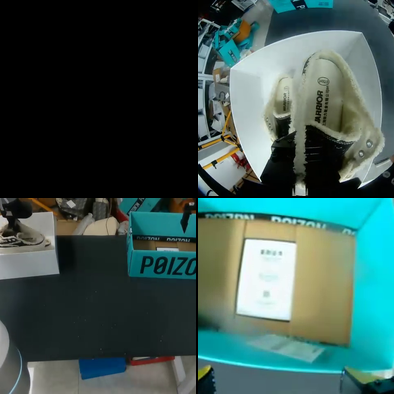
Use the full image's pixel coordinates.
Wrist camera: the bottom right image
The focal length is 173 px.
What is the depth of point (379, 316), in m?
0.25
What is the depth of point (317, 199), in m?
0.26
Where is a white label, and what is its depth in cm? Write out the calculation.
Location: (266, 278)
Endpoints: (238, 277), (293, 282)
Apparent span = √((293 - 238)² + (282 - 277)²) = 55 px
Real span ≈ 11.1 cm
Distance from the camera = focal length · real span / apparent span = 173 · 11.1 / 55 = 34.9 cm
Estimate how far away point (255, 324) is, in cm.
34.3
